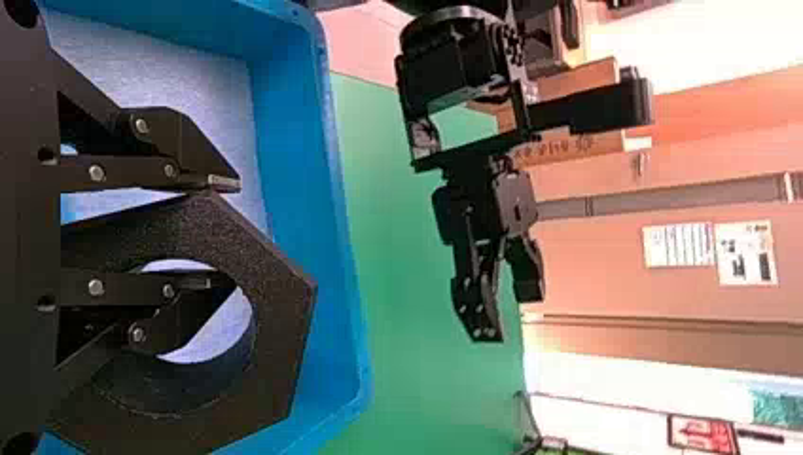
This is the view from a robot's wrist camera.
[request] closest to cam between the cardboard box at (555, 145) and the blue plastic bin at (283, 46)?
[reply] The blue plastic bin
